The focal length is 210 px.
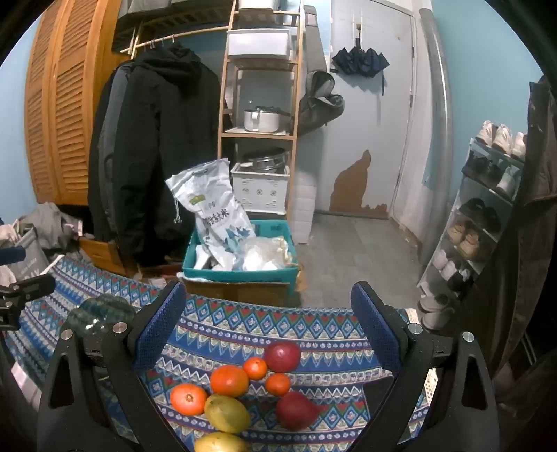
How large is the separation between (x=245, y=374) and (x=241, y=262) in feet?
1.246

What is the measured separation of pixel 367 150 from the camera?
1.470 m

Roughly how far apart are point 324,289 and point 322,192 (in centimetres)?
88.0

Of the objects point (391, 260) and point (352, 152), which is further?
point (352, 152)

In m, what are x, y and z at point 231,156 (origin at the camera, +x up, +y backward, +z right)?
(0.341, -1.018, -0.188)

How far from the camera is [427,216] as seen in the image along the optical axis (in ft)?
4.223

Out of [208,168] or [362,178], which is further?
[362,178]

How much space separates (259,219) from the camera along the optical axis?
874mm

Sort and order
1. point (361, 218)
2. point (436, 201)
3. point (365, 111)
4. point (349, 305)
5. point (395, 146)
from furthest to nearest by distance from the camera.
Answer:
point (361, 218) > point (395, 146) > point (365, 111) > point (436, 201) > point (349, 305)

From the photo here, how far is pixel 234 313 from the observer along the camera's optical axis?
0.442 metres

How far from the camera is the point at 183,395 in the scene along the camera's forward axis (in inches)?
9.32

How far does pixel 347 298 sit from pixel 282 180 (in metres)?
0.655

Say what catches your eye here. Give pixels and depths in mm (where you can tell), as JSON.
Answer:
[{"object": "patterned cloth", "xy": [313, 323], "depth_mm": 427}, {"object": "small tangerine", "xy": [255, 368], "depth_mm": 317}, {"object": "dark red apple", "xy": [283, 356], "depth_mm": 318}, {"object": "yellow-green mango", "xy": [227, 413]}, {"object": "large orange", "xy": [229, 380], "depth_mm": 277}]

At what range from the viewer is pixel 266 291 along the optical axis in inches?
25.59

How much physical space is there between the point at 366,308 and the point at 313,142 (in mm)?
1085

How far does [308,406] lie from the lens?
0.233 m

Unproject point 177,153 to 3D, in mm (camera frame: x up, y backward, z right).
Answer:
(238, -639, -303)

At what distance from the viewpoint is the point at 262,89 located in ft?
2.978
